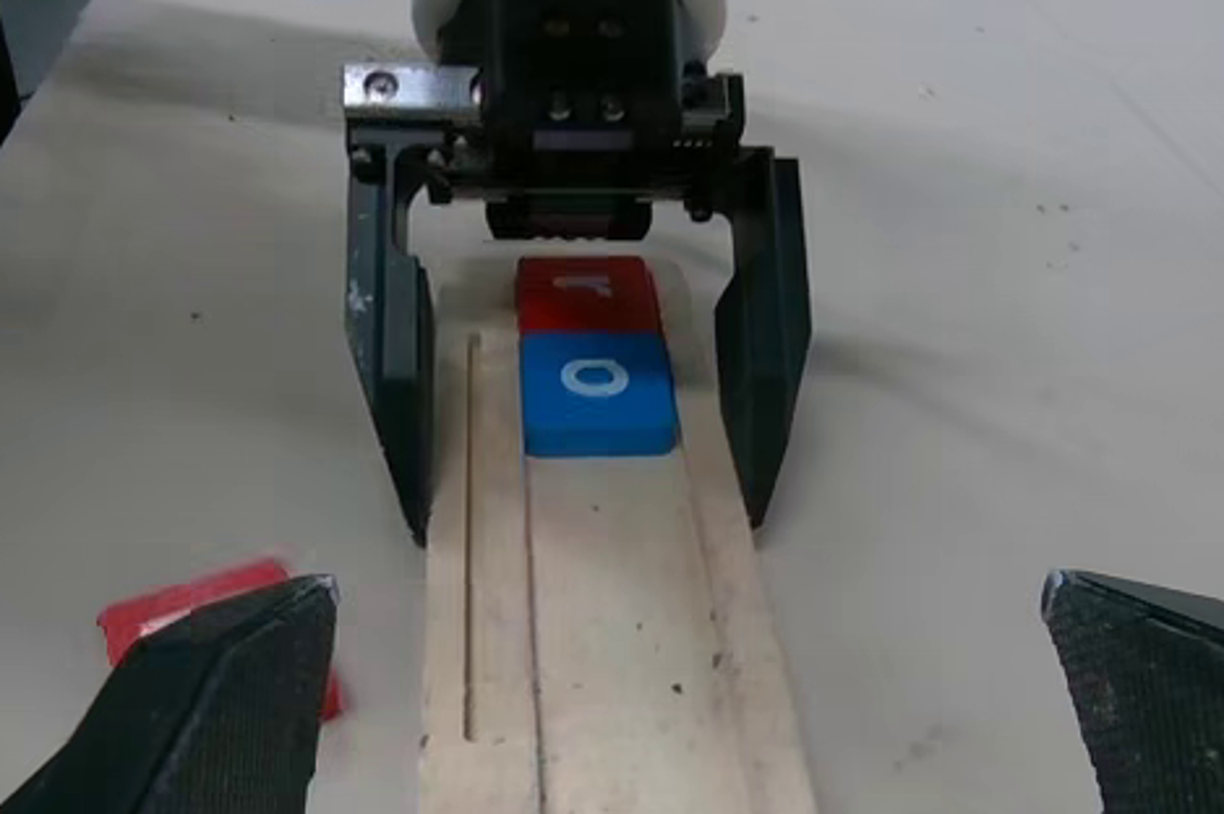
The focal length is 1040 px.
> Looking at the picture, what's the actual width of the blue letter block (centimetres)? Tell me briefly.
3.1 cm
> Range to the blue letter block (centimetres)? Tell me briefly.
I'd say 21.5 cm.
